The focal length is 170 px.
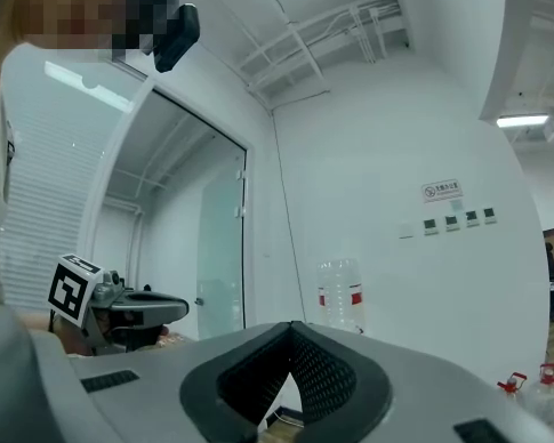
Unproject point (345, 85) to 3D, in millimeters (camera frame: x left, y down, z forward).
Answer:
(-669, -1413, 1460)

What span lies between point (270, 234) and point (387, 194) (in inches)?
37.75

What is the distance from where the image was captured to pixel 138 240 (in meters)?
3.389

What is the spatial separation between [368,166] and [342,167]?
0.201m

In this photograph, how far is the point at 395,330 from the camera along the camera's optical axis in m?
0.776

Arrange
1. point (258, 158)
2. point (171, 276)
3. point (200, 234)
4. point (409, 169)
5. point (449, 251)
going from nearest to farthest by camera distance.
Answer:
point (449, 251)
point (409, 169)
point (258, 158)
point (200, 234)
point (171, 276)

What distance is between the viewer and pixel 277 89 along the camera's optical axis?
2.056 metres

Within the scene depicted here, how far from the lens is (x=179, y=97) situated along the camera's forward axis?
1016mm

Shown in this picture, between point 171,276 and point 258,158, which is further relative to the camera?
point 171,276

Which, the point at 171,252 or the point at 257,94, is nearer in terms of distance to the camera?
the point at 257,94

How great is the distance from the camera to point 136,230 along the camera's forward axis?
3.425 meters

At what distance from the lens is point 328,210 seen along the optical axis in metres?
1.243

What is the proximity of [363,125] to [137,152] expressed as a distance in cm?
355.5

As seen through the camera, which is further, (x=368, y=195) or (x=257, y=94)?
(x=257, y=94)

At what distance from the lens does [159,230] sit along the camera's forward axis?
3.027 metres

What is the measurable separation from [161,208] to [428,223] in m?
4.065

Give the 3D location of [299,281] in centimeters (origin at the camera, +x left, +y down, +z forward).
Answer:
(-16.8, 44.6, 122.2)

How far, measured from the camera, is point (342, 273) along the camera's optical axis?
85.1 centimetres

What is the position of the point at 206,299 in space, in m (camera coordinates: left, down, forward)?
(0.716, 0.765, 1.553)

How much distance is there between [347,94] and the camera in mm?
1415

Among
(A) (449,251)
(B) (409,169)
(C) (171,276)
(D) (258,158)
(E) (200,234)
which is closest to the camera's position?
(A) (449,251)

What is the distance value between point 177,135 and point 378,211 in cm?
295.8

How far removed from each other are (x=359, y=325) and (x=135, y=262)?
4.405 m
